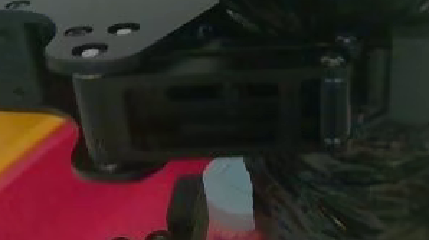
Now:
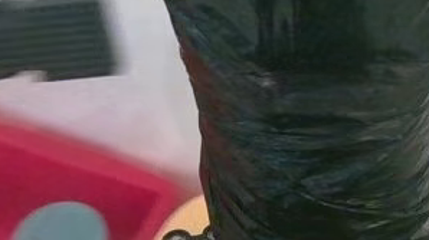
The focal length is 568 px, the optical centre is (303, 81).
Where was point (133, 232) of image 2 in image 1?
hidden
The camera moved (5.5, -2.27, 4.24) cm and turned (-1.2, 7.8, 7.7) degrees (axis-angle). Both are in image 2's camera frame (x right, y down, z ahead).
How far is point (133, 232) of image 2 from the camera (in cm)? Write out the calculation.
In image 1: hidden, so can't triangulate
Depth ≈ 38.6 cm
